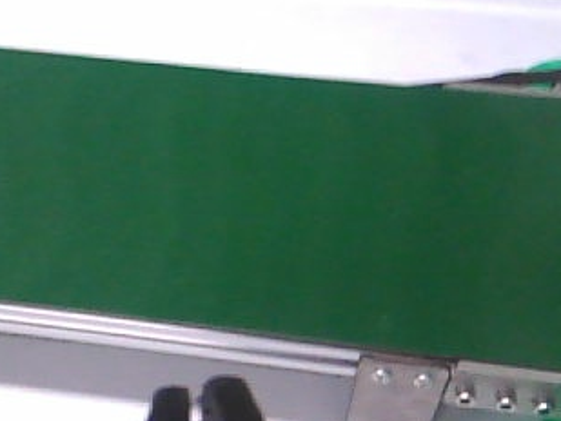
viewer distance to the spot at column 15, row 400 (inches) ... 15.7
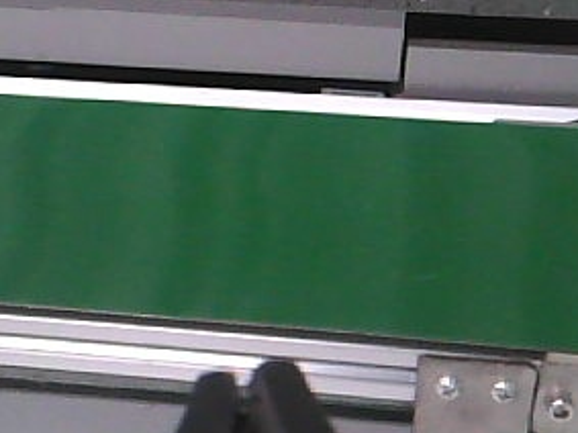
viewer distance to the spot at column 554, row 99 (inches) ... 24.4
